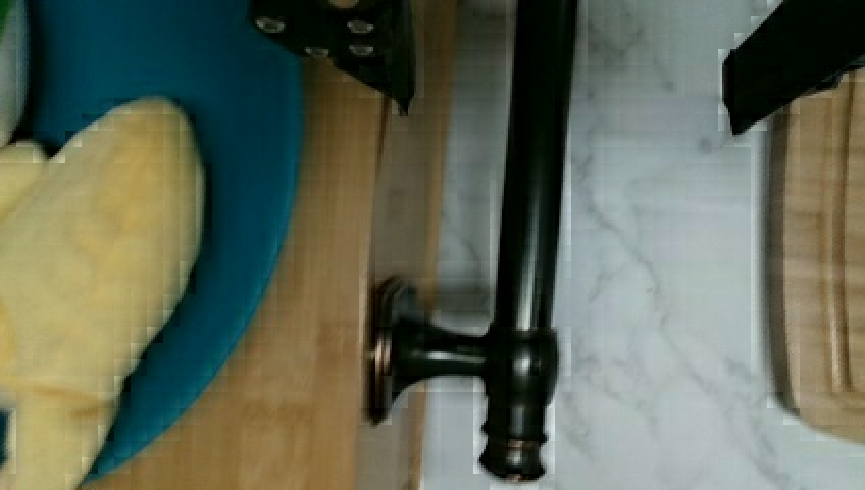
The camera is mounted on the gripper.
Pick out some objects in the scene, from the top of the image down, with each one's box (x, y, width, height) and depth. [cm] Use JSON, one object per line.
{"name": "blue plate", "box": [24, 0, 278, 476], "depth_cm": 18.0}
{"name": "wooden cutting board", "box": [86, 0, 369, 490], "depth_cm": 19.5}
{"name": "white object", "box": [0, 0, 29, 147], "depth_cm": 17.6}
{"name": "wooden cutting board", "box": [767, 74, 98, 367], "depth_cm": 27.3}

